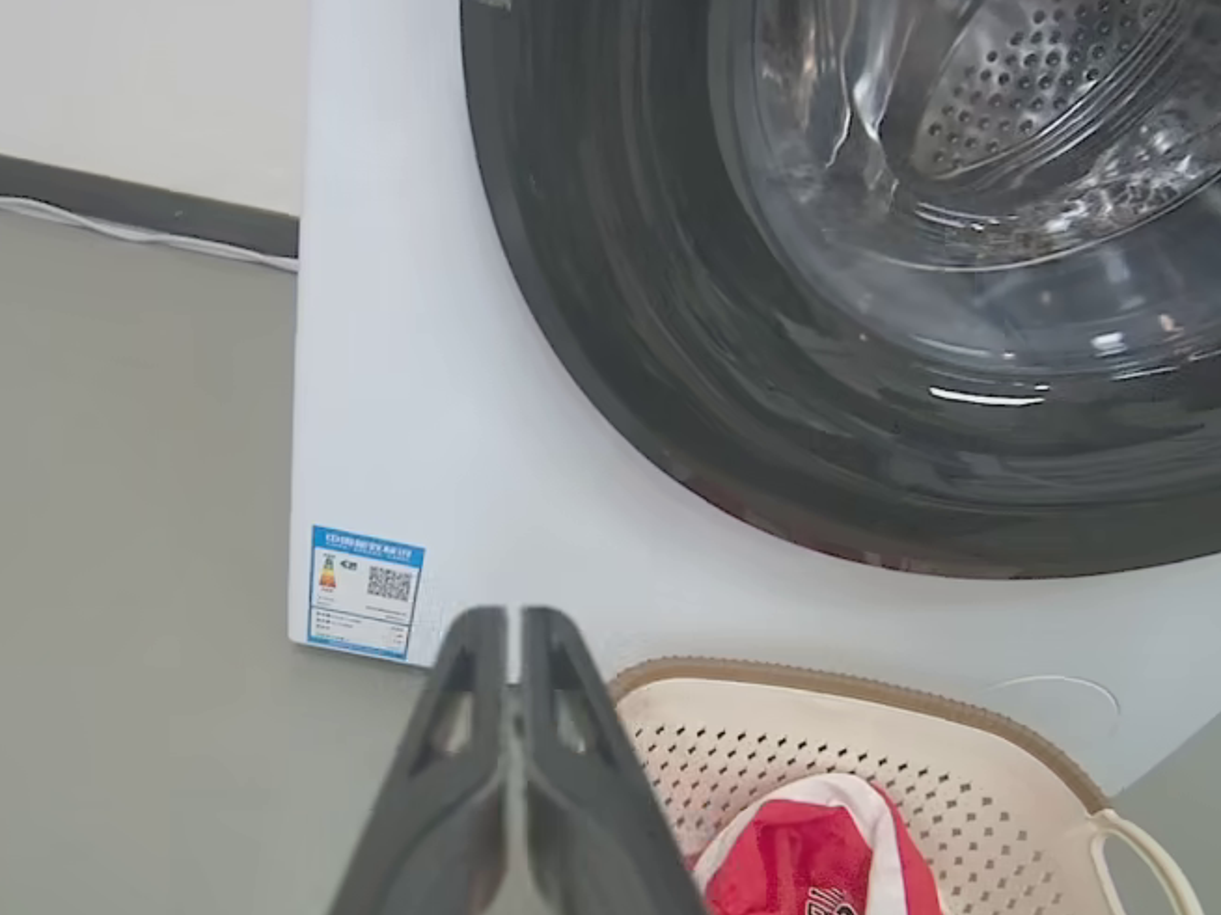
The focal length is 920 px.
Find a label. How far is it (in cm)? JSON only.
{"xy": [366, 567], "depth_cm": 59.5}
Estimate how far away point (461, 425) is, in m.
0.507
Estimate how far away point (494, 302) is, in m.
0.451
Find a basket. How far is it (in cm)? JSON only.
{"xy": [739, 725], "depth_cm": 53.1}
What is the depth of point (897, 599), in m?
0.553
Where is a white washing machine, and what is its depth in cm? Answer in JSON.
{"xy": [979, 235], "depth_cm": 42.2}
